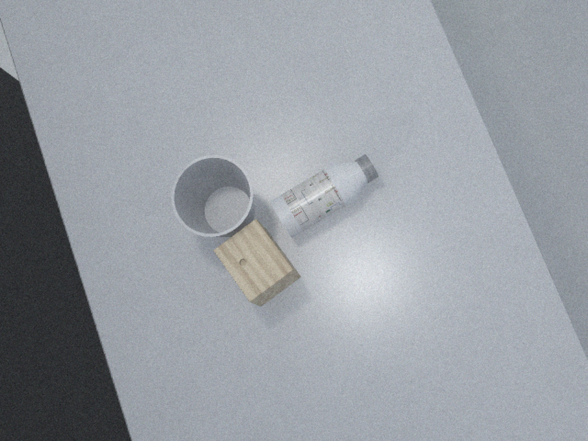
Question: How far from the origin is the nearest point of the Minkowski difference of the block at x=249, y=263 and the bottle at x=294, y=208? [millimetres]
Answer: 18

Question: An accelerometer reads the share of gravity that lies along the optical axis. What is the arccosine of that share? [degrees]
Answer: 12

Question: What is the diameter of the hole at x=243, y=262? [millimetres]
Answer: 8

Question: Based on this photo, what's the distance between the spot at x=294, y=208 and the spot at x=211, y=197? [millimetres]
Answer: 114

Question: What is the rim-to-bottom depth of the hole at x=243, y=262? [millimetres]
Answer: 6

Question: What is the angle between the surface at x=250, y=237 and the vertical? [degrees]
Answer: 90

